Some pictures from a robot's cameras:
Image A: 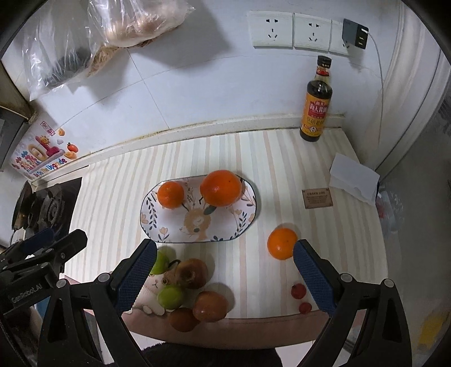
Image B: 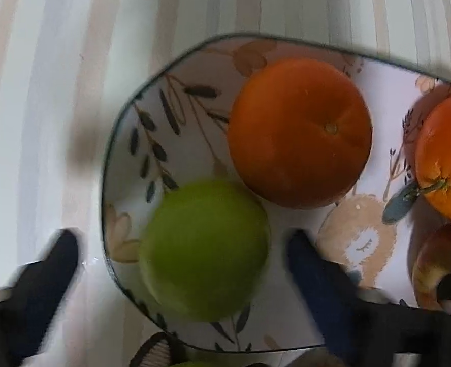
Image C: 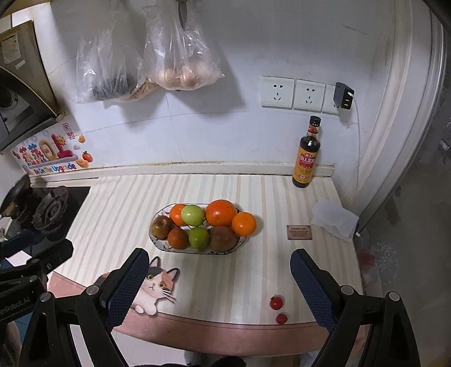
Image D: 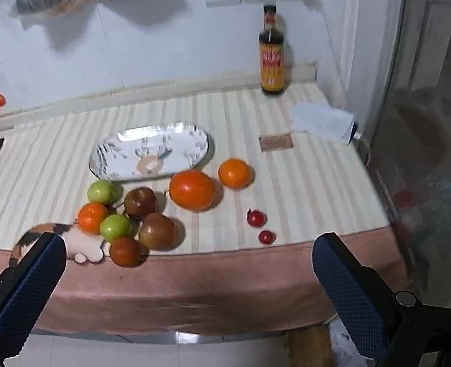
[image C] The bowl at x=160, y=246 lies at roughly 46.5 centimetres from the camera.
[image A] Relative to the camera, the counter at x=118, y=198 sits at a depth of 46.5 centimetres.
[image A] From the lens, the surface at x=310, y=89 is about 31.2 centimetres away.
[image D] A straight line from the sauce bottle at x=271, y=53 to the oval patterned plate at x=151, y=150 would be 37.1 centimetres long.
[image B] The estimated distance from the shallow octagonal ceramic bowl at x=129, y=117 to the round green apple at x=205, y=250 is 6.5 centimetres.
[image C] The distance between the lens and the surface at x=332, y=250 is 44.2 centimetres.
